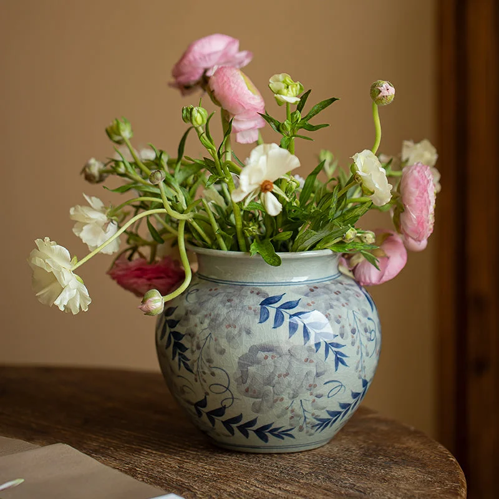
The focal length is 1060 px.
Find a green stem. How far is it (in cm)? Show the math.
Pixel: (117, 235)
Opposite edges: (71, 269), (161, 208)
Size in pixels = √((161 − 71)² + (269 − 208)²) = 109 px
True size ≈ 8.3 cm
Distance from the camera = focal length × true size / size in pixels = 1060 × 8.3 / 109 = 80.7 cm
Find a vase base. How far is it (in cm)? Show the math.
Pixel: (270, 448)
Opposite edges: (211, 443), (330, 440)
Size in pixels = √((330 − 211)² + (443 − 440)²) = 119 px
True size ≈ 9.8 cm
Distance from the camera = focal length × true size / size in pixels = 1060 × 9.8 / 119 = 87.3 cm
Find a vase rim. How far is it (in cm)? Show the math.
Pixel: (248, 255)
Opposite edges: (186, 246), (339, 255)
Size in pixels = √((339 − 186)² + (255 − 246)²) = 153 px
True size ≈ 12.2 cm
Distance from the camera = focal length × true size / size in pixels = 1060 × 12.2 / 153 = 84.5 cm
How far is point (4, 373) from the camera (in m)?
1.143
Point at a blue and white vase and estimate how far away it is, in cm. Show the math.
Pixel: (270, 349)
Opposite edges: (158, 351), (378, 347)
Size in pixels = √((378 − 158)² + (351 − 347)²) = 220 px
True size ≈ 17.6 cm
Distance from the camera = focal length × true size / size in pixels = 1060 × 17.6 / 220 = 84.8 cm
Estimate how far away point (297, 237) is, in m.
0.849
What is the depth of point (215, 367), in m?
0.839
